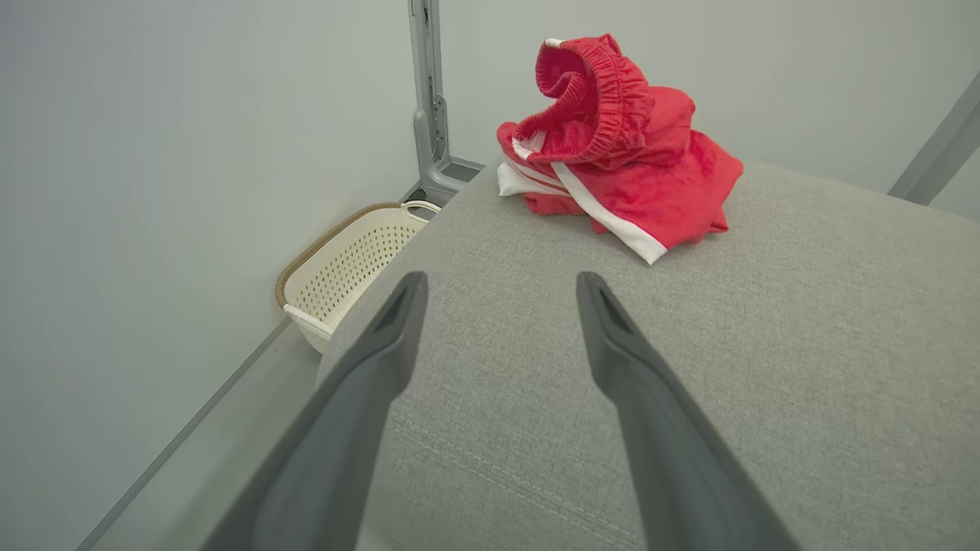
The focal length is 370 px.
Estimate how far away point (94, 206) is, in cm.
33.5
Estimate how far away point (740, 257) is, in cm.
31.8
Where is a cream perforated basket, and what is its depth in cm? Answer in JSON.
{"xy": [328, 276], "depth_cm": 65.6}
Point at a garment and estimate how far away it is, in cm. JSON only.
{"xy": [610, 161], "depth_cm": 29.8}
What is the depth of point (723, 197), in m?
0.316
